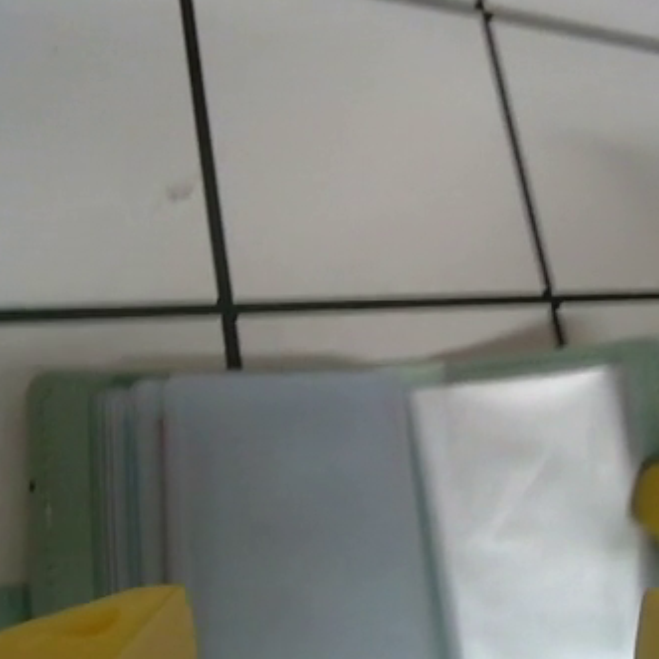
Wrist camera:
What is the distance that the fingertips are from the card holder at (369, 572), in centimeters? Roughly is fine.
Answer: 8 centimeters
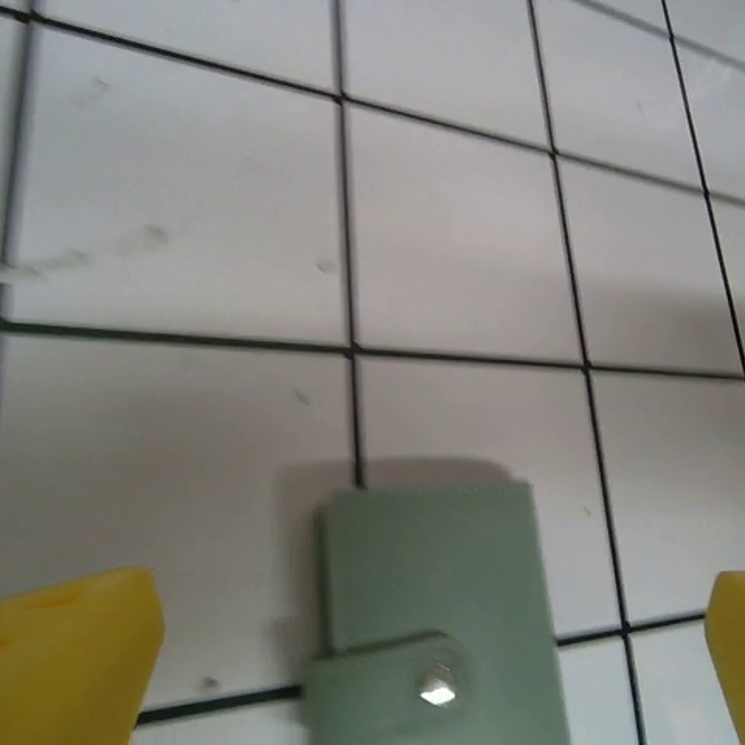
What is the distance that the fingertips are from the silver snap at (436, 686), in centimeters? Roughly is fine.
Answer: 9 centimeters
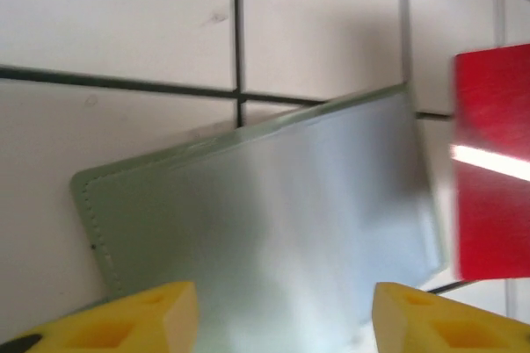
What is the distance that the fingertips are from the red card at (508, 161), in centimeters? Roughly is fine.
Answer: 9 centimeters
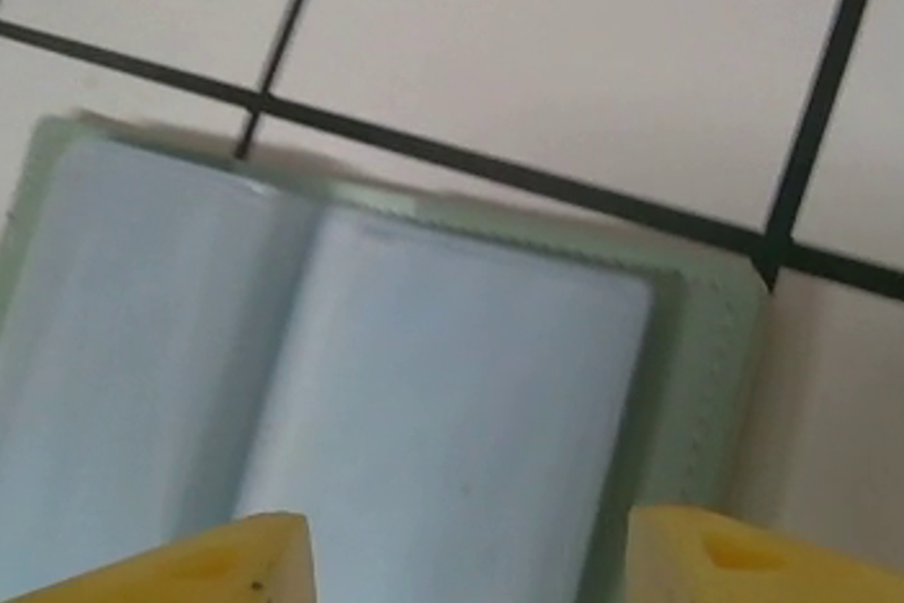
What is the distance that the fingertips are from the open card holder at (318, 408), in centimeters? Roughly is fine.
Answer: 7 centimeters
